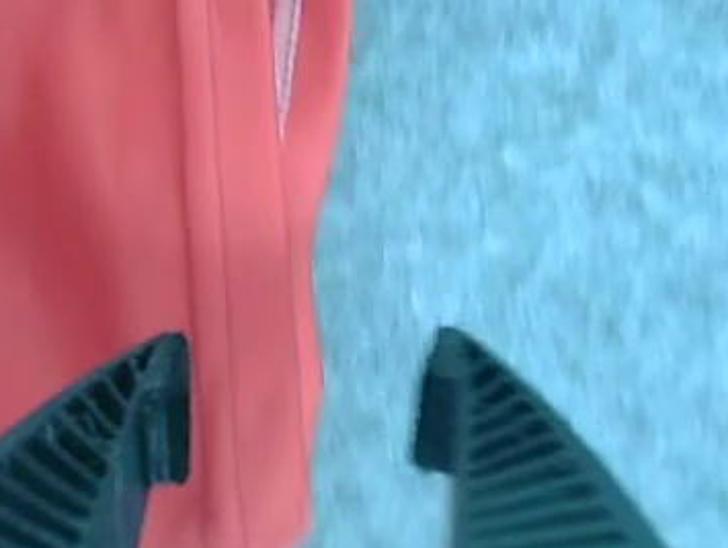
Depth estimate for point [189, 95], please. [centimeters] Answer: Roughly 15.3 cm from the viewpoint.
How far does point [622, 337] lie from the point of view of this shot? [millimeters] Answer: Maybe 197 mm.
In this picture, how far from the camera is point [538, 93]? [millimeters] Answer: Point [538, 93] sits about 201 mm away.
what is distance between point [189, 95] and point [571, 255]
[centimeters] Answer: roughly 8.9 cm
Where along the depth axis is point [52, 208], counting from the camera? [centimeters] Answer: Estimated at 15.9 cm.
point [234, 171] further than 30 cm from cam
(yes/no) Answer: no
